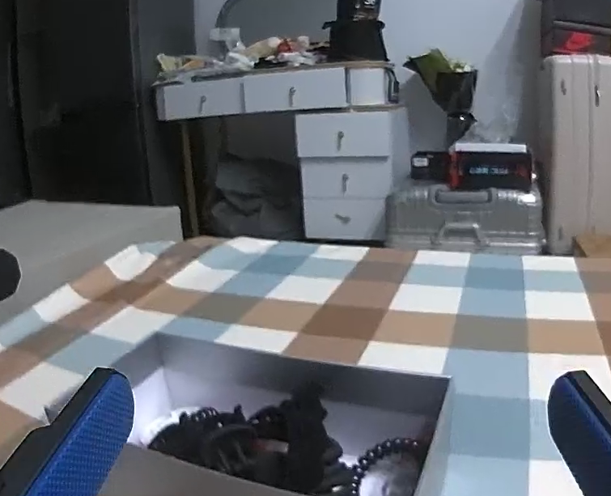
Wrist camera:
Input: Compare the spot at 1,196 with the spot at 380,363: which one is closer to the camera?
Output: the spot at 380,363
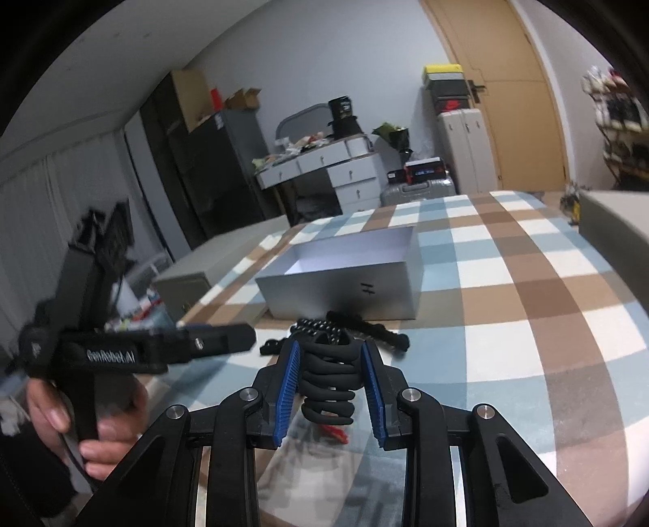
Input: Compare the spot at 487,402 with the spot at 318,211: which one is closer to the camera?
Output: the spot at 487,402
